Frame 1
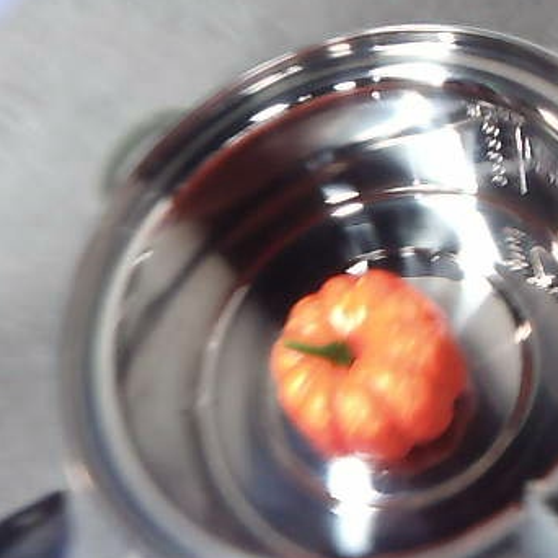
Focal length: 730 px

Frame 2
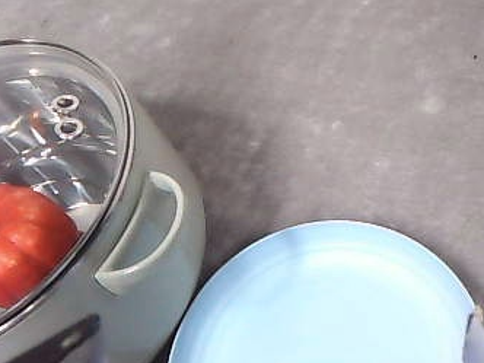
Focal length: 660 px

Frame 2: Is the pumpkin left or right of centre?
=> left
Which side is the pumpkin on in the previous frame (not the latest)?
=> right
